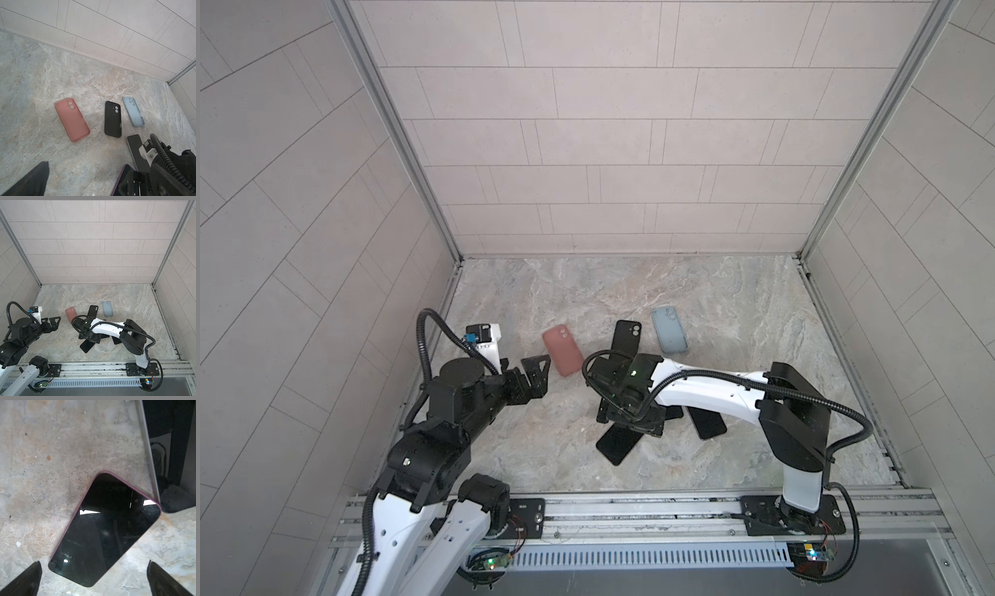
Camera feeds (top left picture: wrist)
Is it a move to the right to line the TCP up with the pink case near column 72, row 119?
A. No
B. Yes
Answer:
A.
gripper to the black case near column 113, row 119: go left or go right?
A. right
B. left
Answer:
A.
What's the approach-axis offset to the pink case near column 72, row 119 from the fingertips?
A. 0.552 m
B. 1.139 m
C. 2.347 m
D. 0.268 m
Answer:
D.
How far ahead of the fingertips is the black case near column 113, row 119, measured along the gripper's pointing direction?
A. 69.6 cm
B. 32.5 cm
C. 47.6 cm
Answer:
B.
